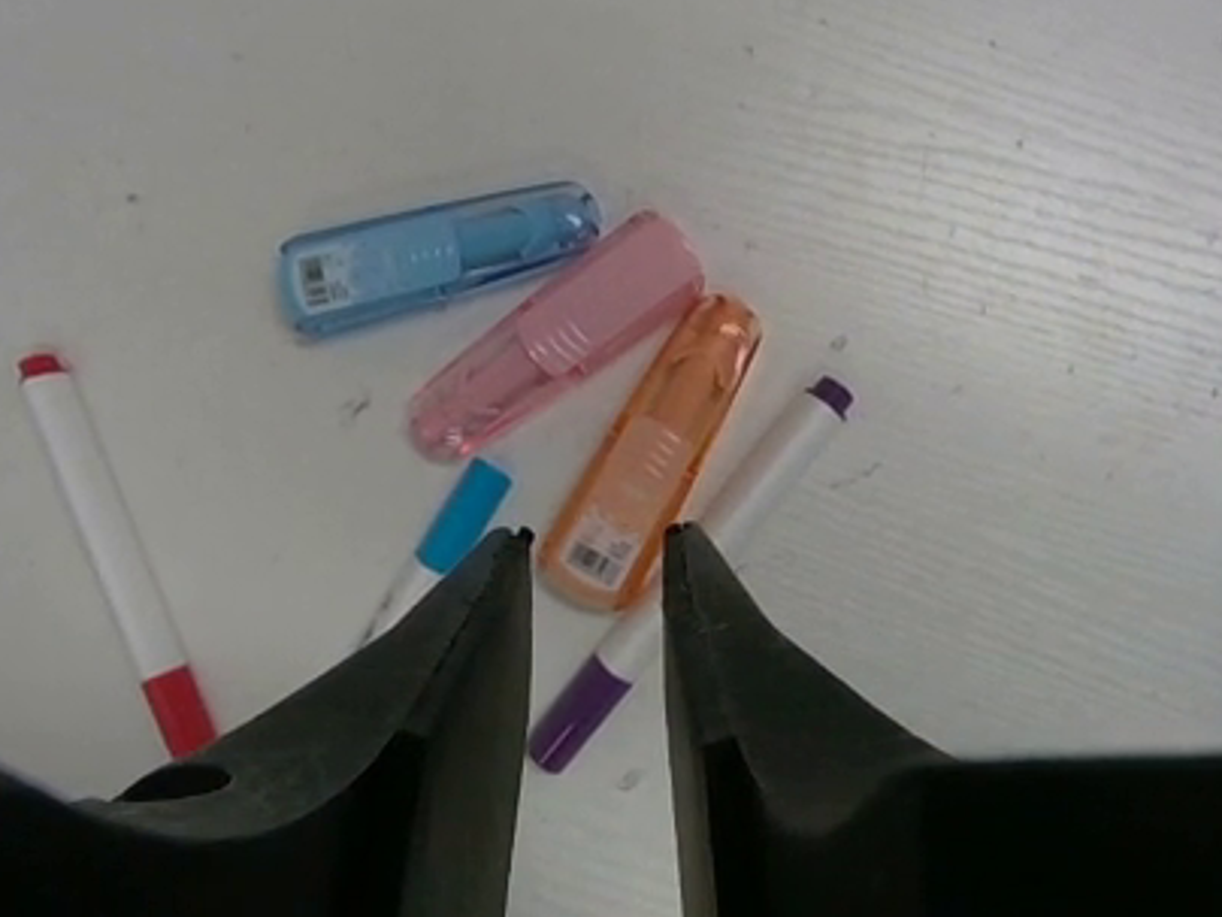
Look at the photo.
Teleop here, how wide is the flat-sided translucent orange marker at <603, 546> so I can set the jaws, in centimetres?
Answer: It measures about 2.4 centimetres.
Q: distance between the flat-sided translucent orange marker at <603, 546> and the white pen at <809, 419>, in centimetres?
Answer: Just about 6.1 centimetres.
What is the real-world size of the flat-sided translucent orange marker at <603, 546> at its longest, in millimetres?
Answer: About 86 millimetres.
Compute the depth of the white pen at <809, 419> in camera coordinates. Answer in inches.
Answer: That's 11.9 inches.
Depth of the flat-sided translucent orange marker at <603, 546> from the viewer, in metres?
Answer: Close to 0.298 metres.
